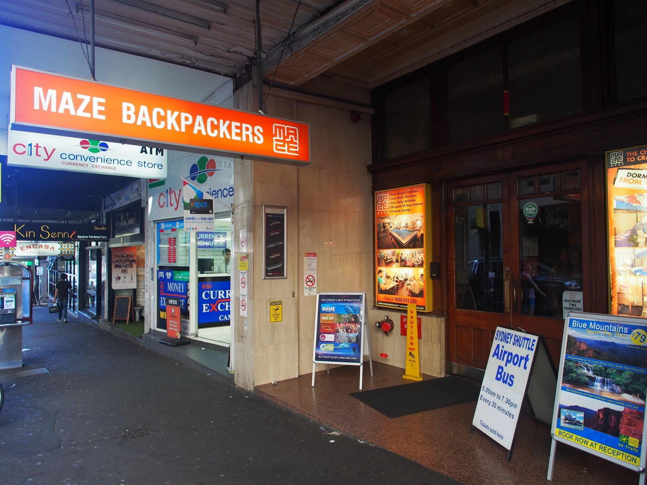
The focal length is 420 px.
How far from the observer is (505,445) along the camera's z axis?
3.84 metres

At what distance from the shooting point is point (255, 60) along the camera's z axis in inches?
241

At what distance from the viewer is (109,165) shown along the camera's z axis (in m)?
6.55

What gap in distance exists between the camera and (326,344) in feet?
20.4

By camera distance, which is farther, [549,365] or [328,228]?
[328,228]

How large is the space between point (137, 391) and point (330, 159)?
15.5 feet

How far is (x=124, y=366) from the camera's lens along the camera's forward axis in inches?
318

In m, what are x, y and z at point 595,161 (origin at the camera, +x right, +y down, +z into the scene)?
(3.09, -0.92, 4.81)

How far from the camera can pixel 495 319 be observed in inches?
225

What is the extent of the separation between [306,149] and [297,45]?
1535 mm

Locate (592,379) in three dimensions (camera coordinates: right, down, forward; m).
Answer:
(2.20, 1.12, 3.46)

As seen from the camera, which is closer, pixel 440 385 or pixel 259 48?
pixel 259 48

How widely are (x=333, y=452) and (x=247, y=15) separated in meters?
4.93

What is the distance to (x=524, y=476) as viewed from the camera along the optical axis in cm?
352

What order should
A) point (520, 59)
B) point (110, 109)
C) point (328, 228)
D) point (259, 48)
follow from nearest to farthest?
1. point (110, 109)
2. point (259, 48)
3. point (520, 59)
4. point (328, 228)

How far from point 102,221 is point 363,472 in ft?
46.1

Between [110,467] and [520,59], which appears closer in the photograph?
[110,467]

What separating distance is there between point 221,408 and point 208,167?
4.28 metres

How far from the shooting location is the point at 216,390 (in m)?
6.30

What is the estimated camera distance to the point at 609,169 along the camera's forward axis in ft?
15.4

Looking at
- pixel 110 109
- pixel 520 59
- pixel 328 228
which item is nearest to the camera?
pixel 110 109

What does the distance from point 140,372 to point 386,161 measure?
5.71 metres

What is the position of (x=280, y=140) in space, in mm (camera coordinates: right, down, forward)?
(-470, -1121, 4660)
